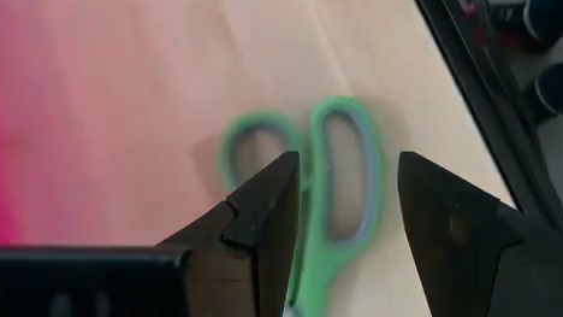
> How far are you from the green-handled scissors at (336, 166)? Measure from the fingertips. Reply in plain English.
The gap between the jaw tips and the green-handled scissors at (336, 166) is about 0.083 m.
